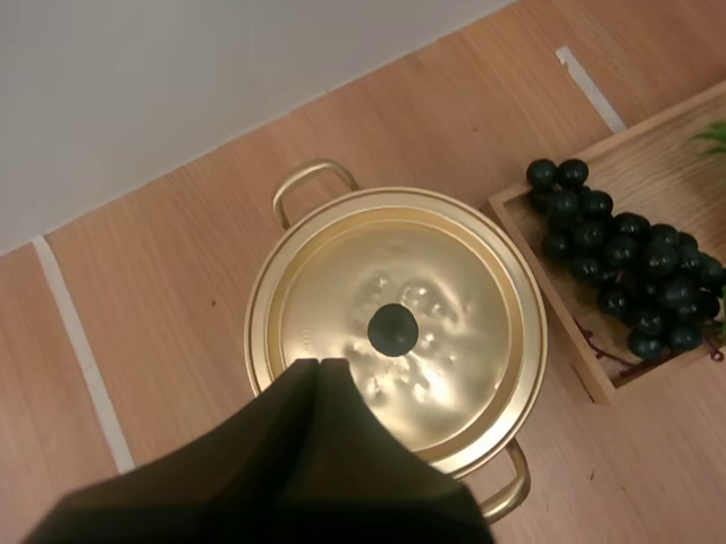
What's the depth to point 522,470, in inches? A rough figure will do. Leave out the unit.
9
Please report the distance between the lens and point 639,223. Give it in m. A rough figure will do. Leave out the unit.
0.29
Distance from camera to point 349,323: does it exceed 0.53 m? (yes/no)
no
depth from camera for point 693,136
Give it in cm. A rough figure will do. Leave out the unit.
33
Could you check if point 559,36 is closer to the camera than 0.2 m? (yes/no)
no
